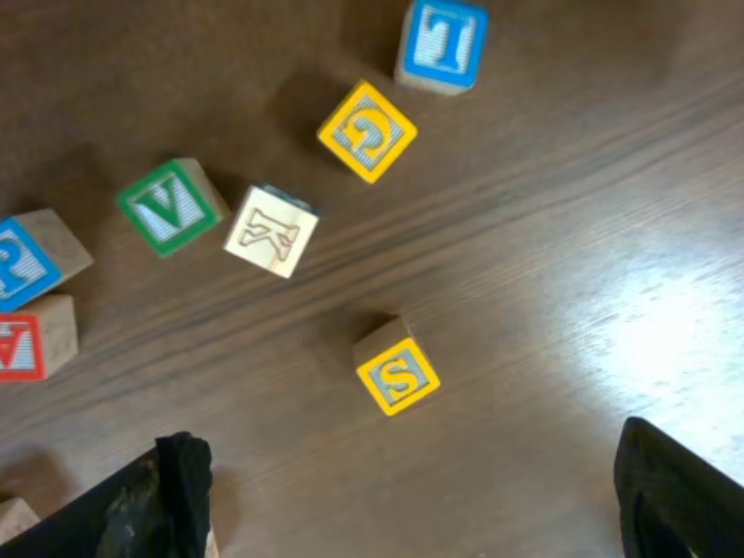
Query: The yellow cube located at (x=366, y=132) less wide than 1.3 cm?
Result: No
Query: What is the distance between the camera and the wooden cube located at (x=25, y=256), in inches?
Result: I'd say 7.7 in.
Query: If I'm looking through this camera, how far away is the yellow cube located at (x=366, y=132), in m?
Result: 0.204 m or so.
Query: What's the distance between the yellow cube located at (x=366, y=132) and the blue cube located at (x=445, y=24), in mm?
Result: It's about 52 mm.
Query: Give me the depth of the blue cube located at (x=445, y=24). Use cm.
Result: It's 19.8 cm away.
